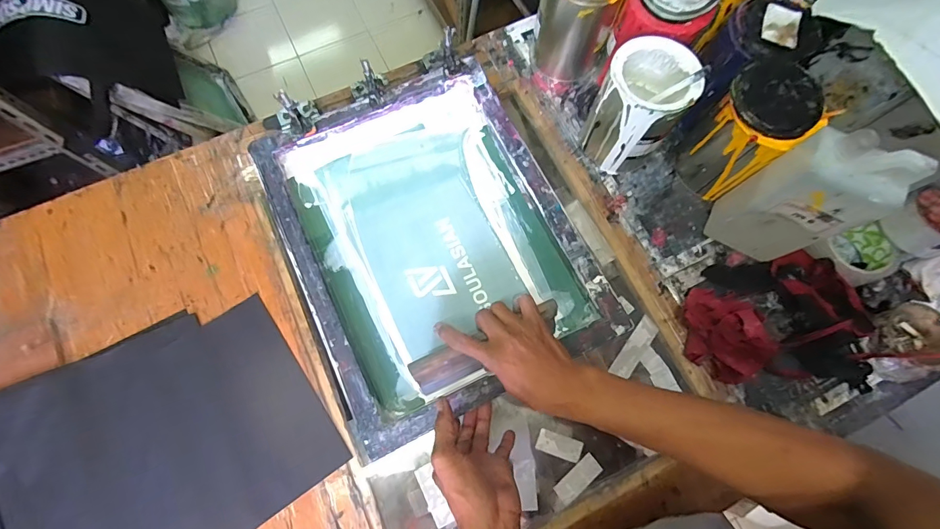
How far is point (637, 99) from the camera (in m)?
0.51
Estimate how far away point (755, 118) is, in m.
0.49
